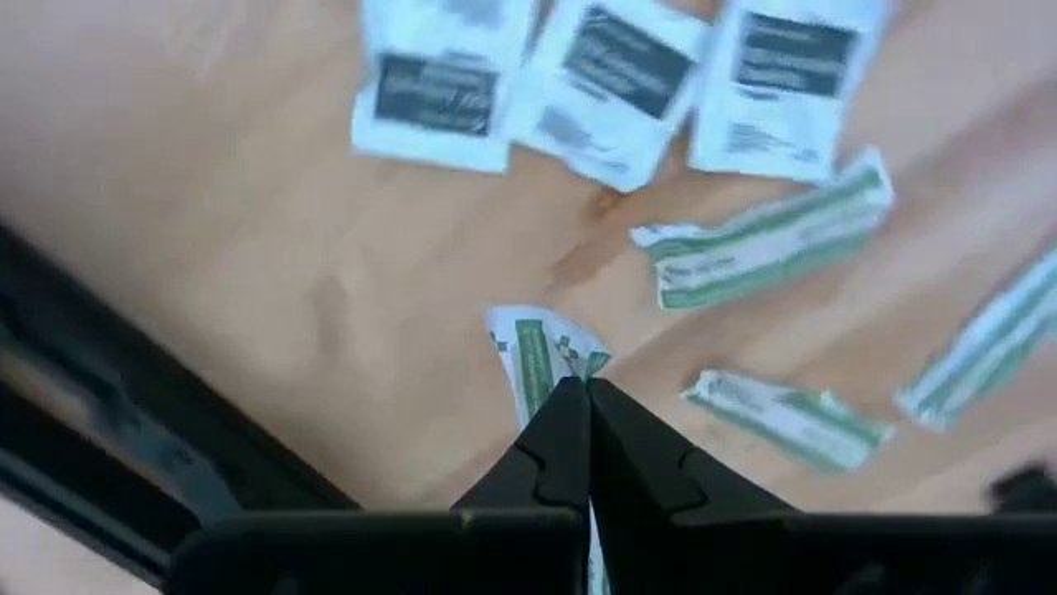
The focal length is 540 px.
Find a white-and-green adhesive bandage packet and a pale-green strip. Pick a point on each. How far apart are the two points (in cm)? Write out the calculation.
White-and-green adhesive bandage packet: at (790, 237), depth ≈ 18.5 cm
Pale-green strip: at (823, 255), depth ≈ 18.9 cm
Gap across the image ≈ 1.5 cm
Depth gap = 18.9 - 18.5 = 0.4 cm
Distance = √(gap across the image² + depth gap²) = √(1.5² + 0.4²) = 1.6 cm
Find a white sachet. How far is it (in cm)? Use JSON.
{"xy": [795, 48], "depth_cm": 16.0}
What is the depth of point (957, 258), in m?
0.192
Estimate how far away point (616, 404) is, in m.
0.091
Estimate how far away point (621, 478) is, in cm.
7.5
